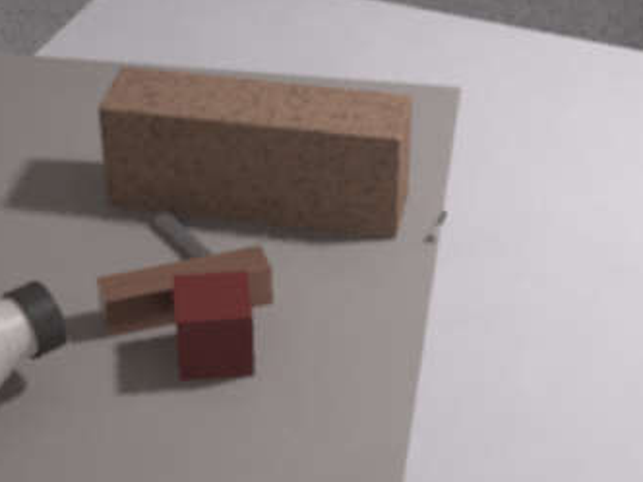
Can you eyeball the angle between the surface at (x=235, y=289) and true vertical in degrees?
90
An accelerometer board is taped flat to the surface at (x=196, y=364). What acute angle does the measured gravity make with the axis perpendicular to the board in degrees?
90
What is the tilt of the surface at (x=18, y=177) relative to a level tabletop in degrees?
0
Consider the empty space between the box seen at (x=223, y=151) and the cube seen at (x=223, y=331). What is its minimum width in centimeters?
7.7
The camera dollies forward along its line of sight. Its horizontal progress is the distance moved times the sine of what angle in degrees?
53
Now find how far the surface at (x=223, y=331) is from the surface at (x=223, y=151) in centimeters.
11.5
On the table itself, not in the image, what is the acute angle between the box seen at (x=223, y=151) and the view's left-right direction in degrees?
11
